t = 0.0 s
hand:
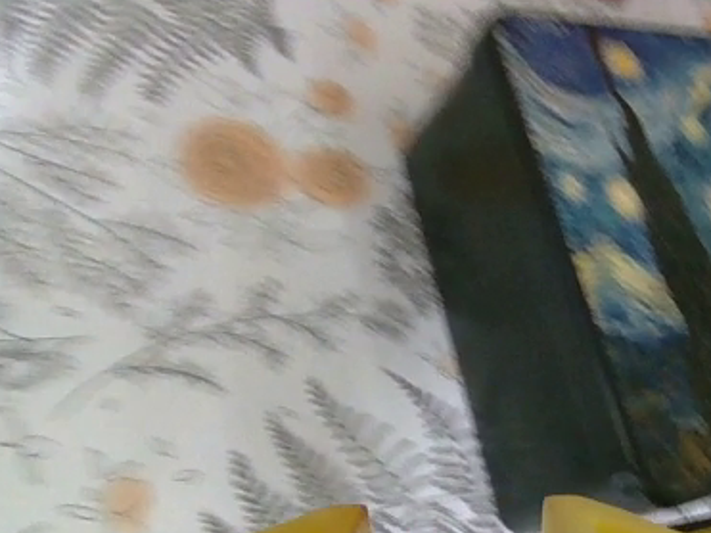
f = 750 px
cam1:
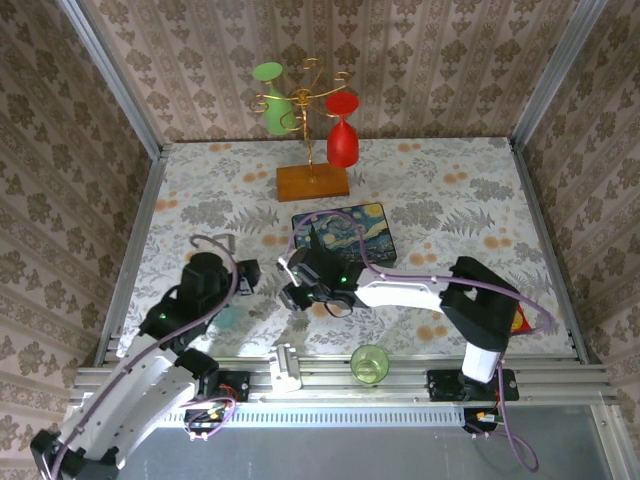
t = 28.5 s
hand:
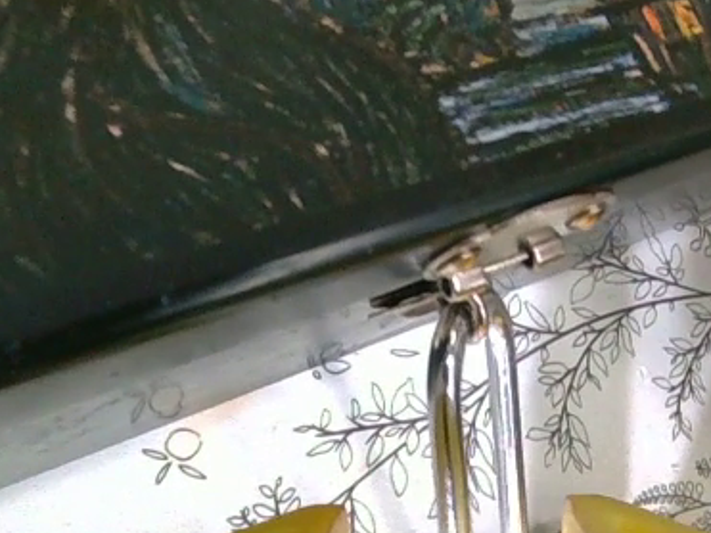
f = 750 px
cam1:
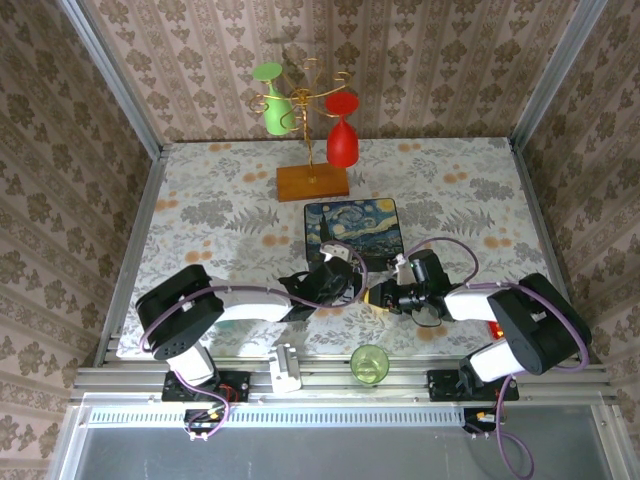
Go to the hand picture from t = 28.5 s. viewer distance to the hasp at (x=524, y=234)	2.9 inches
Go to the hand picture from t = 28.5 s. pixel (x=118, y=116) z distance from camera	2.4 inches
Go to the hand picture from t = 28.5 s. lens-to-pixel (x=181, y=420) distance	5.4 inches
